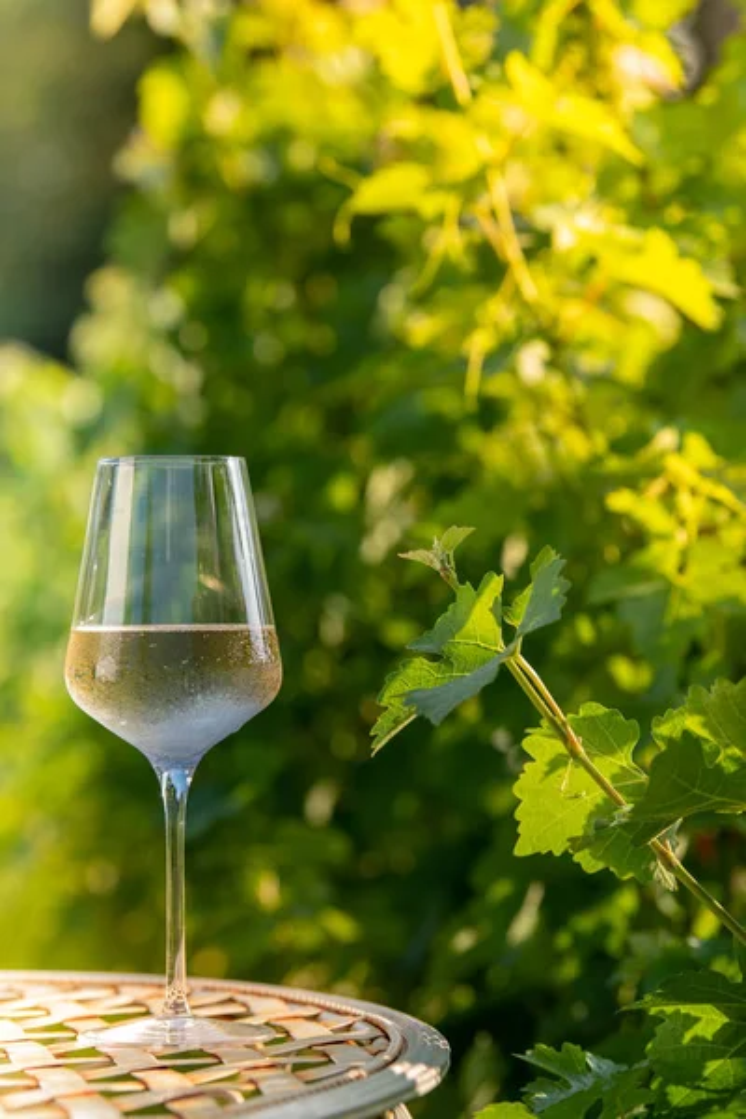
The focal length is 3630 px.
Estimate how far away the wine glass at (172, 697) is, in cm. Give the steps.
Edges: (172, 458), (172, 1045)
True size ≈ 23.8 cm
Apparent size = 1045 − 458 = 587 px
Distance = focal length × true size / apparent size = 3630 × 23.8 / 587 = 147.2 cm
